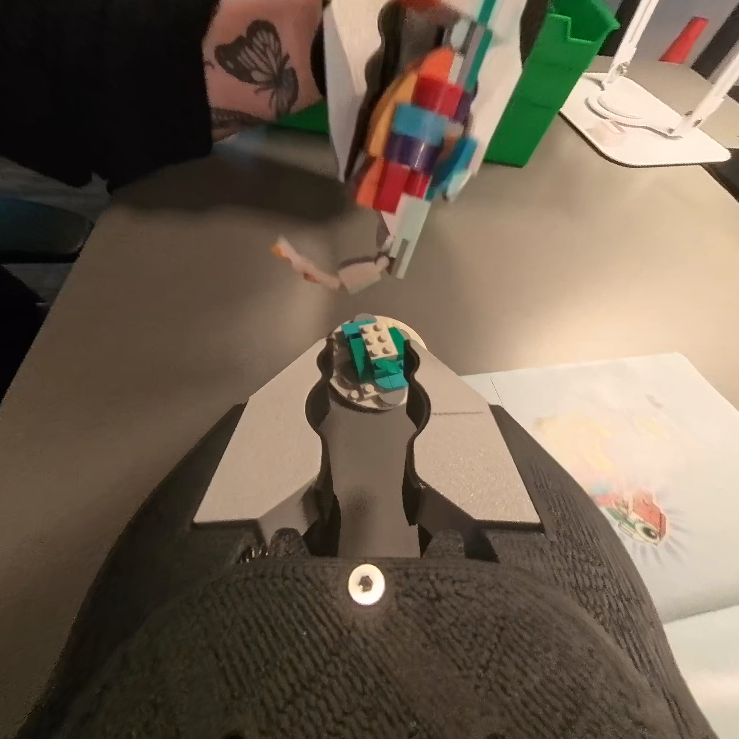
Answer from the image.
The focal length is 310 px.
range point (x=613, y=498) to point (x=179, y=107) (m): 0.369
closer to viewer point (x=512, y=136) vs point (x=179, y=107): point (x=179, y=107)
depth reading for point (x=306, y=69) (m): 0.214
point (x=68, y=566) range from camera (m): 0.128
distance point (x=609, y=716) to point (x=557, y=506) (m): 0.033
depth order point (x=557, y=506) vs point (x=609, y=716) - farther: point (x=557, y=506)
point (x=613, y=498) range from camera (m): 0.154
